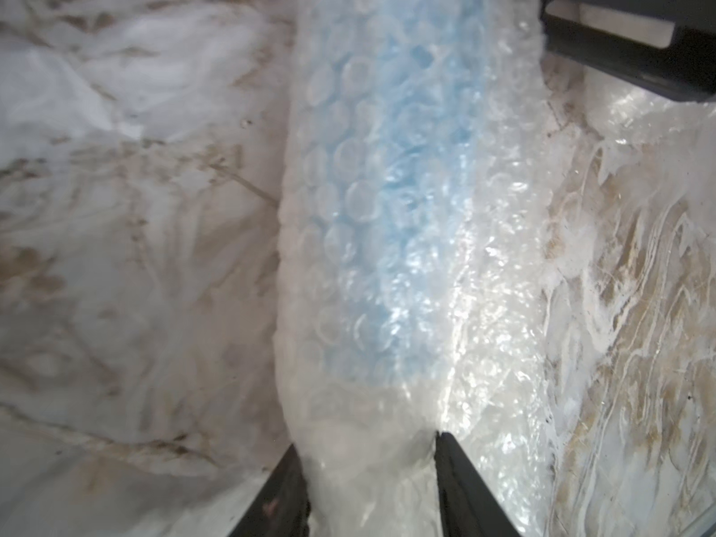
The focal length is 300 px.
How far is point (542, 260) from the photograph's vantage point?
0.158 m

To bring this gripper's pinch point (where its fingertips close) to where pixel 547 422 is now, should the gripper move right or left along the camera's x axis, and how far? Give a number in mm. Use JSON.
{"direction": "right", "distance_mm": 99}

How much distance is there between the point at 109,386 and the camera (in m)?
0.103

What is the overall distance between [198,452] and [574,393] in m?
0.192

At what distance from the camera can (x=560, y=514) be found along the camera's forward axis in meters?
0.163

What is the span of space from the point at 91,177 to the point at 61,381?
2.37 inches

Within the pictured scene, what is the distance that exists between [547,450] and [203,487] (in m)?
0.170

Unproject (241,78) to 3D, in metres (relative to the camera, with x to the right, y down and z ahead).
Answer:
(-0.042, -0.065, 0.115)

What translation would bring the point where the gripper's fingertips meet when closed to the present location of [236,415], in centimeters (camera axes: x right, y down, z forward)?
(-5.2, -0.1, 1.9)

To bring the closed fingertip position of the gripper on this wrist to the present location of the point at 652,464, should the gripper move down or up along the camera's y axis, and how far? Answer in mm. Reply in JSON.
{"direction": "down", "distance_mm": 75}

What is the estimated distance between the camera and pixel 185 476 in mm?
109

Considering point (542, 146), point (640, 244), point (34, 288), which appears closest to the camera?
point (34, 288)

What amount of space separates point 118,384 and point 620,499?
27.9cm

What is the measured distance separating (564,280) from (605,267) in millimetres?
37

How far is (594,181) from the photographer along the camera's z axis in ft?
0.567

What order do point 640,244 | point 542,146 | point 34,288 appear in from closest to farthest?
1. point 34,288
2. point 542,146
3. point 640,244

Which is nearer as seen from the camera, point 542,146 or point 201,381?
point 201,381

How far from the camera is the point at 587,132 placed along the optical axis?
0.170m

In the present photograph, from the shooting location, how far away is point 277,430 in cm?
11.8

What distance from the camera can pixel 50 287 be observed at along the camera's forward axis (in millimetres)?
99

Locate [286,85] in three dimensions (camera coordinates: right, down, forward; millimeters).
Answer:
(-27, -66, 119)

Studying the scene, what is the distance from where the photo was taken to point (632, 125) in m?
0.166

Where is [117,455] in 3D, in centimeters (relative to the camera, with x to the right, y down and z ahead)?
(-7.8, 5.7, 10.3)

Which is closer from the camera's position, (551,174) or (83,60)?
(83,60)

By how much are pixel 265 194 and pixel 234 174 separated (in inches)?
0.47

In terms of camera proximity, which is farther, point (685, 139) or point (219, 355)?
point (685, 139)

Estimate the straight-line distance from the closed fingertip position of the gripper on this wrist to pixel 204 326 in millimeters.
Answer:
71
